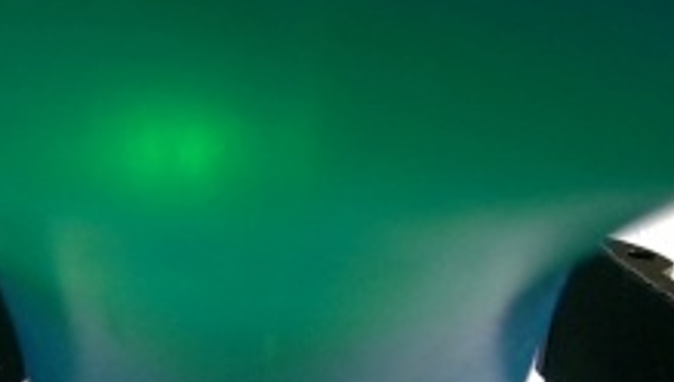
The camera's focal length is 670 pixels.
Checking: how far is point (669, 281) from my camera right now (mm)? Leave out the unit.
89
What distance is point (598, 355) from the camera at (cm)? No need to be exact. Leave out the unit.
9
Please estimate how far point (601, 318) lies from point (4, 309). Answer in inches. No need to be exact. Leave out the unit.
3
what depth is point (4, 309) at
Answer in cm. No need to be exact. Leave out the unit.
9
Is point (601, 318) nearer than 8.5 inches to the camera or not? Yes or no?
Yes.
